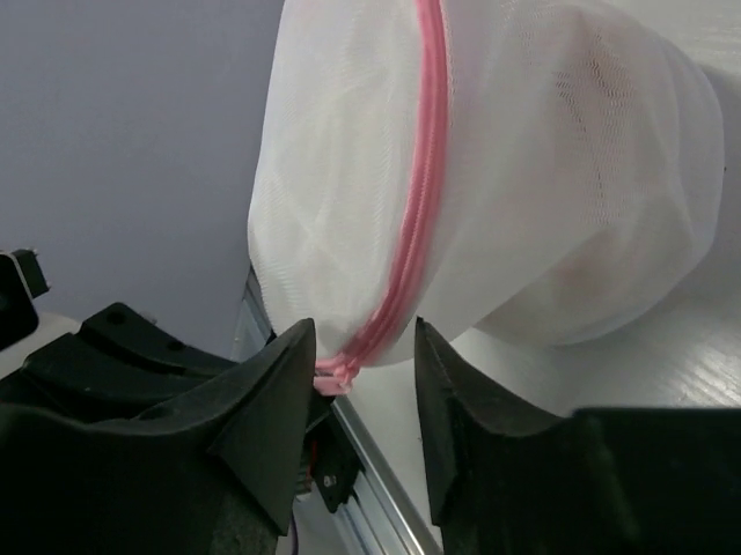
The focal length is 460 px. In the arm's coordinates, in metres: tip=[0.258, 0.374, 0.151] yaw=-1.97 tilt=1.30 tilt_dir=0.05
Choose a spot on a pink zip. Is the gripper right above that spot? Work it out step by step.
Pink zip: at (338, 370)
Going straight down, the gripper lands at: (363, 331)
Error right in the picture: about -0.008 m
Error up in the picture: about -0.013 m
Picture right, in the arm's axes = (cos(yaw), sin(yaw)) = (cos(-1.97), sin(-1.97)) = (-0.389, -0.921)
Picture up, in the arm's axes = (-sin(yaw), cos(yaw)) = (0.921, -0.389)
Move = error right * picture right + error up * picture up = -0.008 * (-0.389, -0.921) + (-0.013) * (0.921, -0.389) = (-0.009, 0.012) m
New position = tip + move = (0.258, 0.374) + (-0.009, 0.012) = (0.249, 0.386) m
Length of the move = sqrt((-0.009)^2 + 0.012^2) = 0.015 m
Lined up (within 0.02 m)? 0.015 < 0.02, so yes
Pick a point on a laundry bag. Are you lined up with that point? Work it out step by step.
Laundry bag: at (500, 167)
Going straight down, the gripper lands at: (363, 331)
Error right in the picture: about 0.043 m
Error up in the picture: about 0.046 m
Picture right, in the arm's axes = (cos(yaw), sin(yaw)) = (cos(-1.97), sin(-1.97)) = (-0.389, -0.921)
Picture up, in the arm's axes = (-sin(yaw), cos(yaw)) = (0.921, -0.389)
Move = error right * picture right + error up * picture up = 0.043 * (-0.389, -0.921) + 0.046 * (0.921, -0.389) = (0.026, -0.057) m
New position = tip + move = (0.258, 0.374) + (0.026, -0.057) = (0.284, 0.317) m
Length of the move = sqrt(0.026^2 + (-0.057)^2) = 0.063 m
Lined up (within 0.02 m)? 0.063 >= 0.02, so no
